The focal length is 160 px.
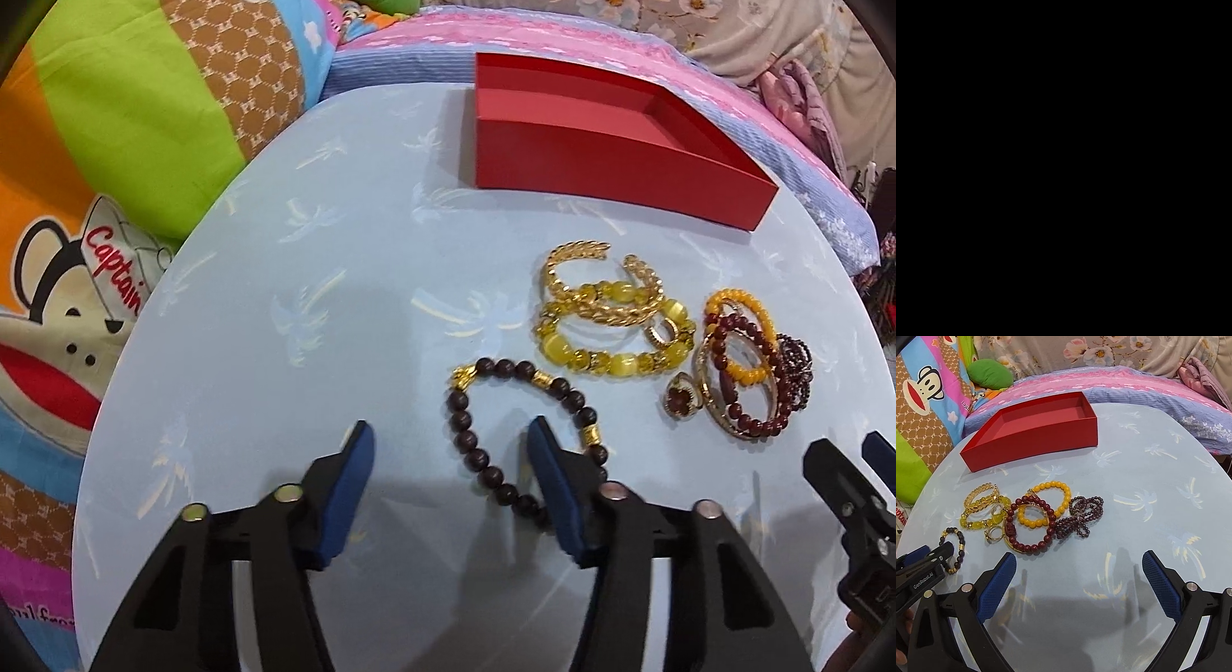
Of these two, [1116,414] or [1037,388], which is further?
[1037,388]

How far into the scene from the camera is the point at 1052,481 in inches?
7.90

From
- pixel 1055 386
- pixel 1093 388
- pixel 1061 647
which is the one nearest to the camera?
pixel 1061 647

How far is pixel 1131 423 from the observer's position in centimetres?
28.5

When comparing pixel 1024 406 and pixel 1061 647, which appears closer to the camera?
pixel 1061 647

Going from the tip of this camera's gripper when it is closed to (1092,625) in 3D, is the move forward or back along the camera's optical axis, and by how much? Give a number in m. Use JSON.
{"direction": "back", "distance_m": 0.028}

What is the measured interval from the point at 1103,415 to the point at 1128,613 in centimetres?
37.5

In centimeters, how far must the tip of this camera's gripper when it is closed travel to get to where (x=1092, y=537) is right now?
2.7

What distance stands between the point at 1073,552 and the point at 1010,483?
0.14 meters

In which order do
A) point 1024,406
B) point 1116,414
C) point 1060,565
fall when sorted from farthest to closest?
1. point 1024,406
2. point 1116,414
3. point 1060,565

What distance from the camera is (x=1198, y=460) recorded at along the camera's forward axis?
18.9cm

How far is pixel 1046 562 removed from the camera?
0.14 meters

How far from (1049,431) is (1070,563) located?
182 millimetres

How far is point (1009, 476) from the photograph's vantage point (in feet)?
0.77

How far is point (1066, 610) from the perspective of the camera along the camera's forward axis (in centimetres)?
11.2

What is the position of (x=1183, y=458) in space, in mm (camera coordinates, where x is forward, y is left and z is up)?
(197, -189, 77)

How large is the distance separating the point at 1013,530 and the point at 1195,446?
337 millimetres

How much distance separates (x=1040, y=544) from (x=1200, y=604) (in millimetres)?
131

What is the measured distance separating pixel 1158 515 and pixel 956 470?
393 millimetres

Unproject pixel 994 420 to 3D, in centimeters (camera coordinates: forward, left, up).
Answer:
(35.4, 18.9, 22.0)

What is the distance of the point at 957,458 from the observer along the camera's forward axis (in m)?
0.34

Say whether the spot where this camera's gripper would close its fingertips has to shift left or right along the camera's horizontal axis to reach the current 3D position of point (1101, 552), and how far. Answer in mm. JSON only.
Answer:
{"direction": "right", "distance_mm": 21}

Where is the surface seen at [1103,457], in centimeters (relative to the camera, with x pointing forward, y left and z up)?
(22.2, -5.7, 6.9)

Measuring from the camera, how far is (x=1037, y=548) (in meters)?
0.14

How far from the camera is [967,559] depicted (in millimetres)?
158

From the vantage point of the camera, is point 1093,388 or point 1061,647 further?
point 1093,388

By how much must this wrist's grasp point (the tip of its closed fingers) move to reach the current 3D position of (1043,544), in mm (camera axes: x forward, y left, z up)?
(16, 33, 4)
